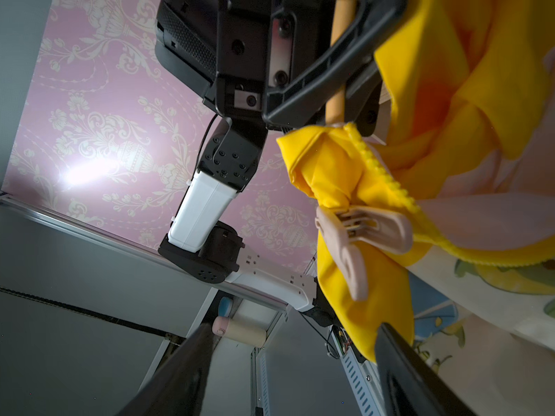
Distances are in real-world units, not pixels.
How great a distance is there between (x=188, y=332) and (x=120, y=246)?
420mm

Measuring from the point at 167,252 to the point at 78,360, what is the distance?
0.89 meters

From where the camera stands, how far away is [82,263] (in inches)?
31.35

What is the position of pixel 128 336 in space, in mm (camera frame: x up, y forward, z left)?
(-447, 912, 552)

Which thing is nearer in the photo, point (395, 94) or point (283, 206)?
point (395, 94)

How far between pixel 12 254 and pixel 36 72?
1.681 feet

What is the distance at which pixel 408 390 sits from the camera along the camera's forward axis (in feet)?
0.23

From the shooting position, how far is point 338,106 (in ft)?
0.33

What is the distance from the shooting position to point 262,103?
0.14 meters

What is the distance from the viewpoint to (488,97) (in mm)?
90

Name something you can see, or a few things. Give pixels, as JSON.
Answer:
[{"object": "beige pin", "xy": [363, 234]}, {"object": "hanger", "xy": [335, 110]}]

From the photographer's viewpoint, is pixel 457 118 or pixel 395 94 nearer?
pixel 395 94

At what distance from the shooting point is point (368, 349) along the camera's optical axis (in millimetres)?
112

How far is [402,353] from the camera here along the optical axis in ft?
0.24

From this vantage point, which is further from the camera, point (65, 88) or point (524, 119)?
point (65, 88)

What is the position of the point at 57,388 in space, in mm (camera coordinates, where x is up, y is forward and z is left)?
(-626, 929, 819)

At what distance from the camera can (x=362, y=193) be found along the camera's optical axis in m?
0.10

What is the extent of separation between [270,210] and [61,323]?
0.81 metres
